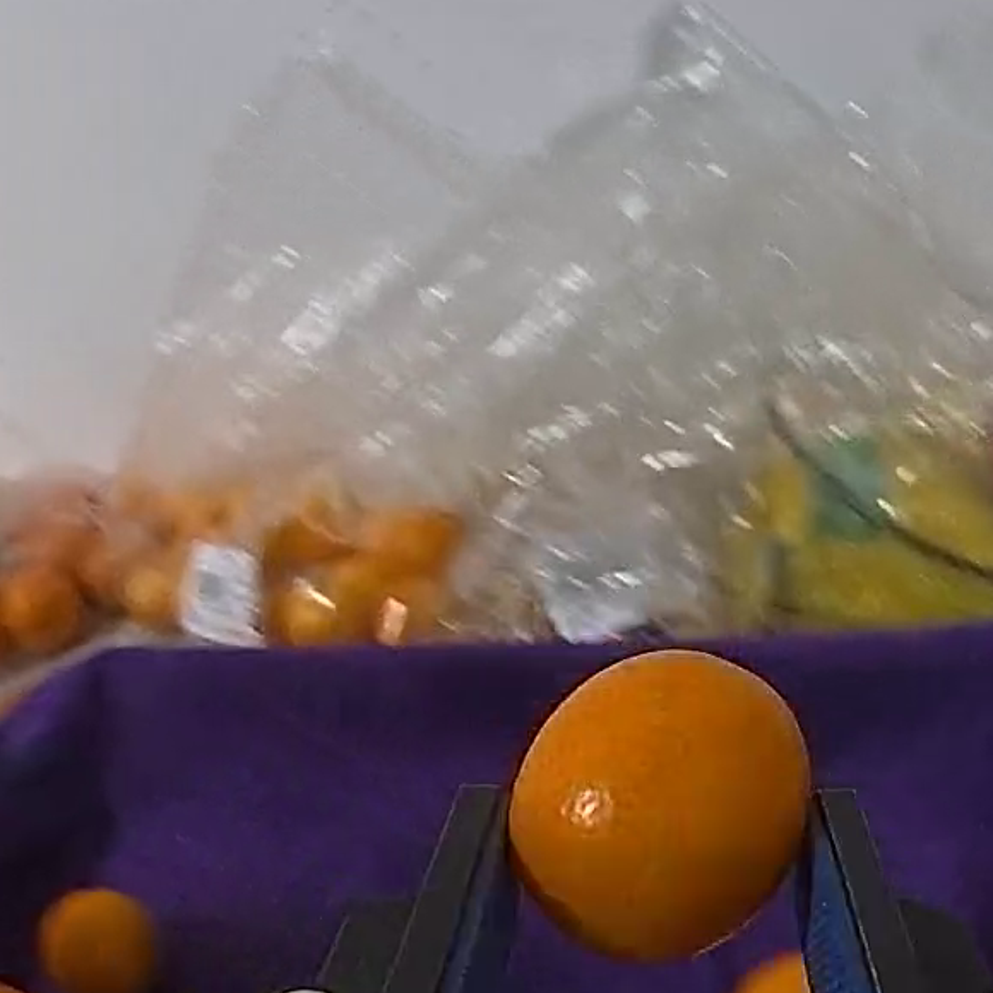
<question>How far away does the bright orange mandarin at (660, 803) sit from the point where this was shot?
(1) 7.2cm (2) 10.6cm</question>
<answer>(2) 10.6cm</answer>
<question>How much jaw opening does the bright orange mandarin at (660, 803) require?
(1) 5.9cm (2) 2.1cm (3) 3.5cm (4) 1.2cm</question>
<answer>(3) 3.5cm</answer>
